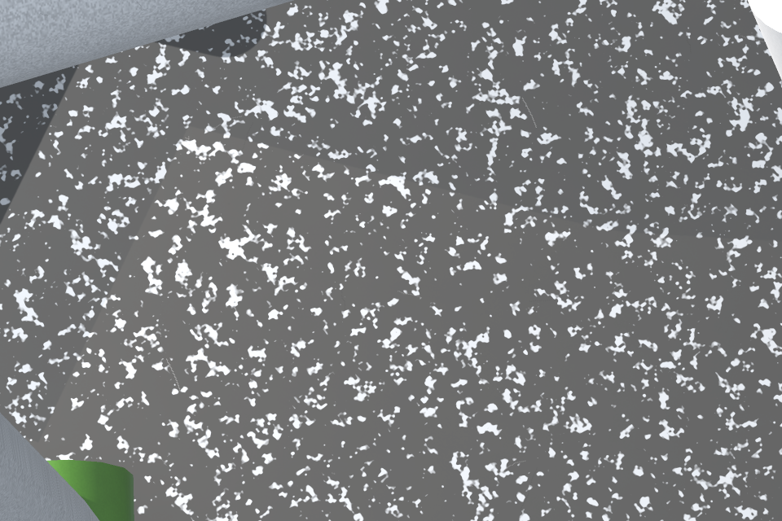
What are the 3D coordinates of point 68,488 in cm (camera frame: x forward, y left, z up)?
(99.9, 11.8, -8.3)

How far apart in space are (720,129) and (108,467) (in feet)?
1.161

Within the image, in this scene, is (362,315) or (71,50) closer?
(71,50)

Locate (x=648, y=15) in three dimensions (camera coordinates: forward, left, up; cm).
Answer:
(127.2, -11.9, 11.4)

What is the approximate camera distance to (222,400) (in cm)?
120.4

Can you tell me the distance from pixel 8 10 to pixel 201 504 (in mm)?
597

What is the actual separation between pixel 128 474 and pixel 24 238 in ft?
0.605

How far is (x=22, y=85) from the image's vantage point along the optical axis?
1245mm

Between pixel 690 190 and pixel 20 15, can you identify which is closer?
pixel 20 15

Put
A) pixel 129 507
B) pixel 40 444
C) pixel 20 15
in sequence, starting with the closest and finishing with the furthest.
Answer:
pixel 20 15, pixel 129 507, pixel 40 444

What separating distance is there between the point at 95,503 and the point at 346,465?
172mm

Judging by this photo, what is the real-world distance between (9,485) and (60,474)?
0.143 meters

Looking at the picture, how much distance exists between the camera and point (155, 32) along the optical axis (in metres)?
0.640

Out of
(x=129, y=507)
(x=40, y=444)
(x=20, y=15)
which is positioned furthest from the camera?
(x=40, y=444)

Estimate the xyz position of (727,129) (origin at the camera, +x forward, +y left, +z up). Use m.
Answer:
(1.257, -0.155, 0.060)

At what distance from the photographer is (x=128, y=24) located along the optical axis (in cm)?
63.3

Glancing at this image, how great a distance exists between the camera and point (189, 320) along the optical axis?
3.985 ft

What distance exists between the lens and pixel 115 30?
63.2cm

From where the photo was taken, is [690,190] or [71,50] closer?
[71,50]

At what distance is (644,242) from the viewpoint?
1.237 metres

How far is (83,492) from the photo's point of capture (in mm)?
1052

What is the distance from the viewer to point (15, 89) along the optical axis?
4.082 ft

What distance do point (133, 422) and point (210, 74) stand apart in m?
0.167
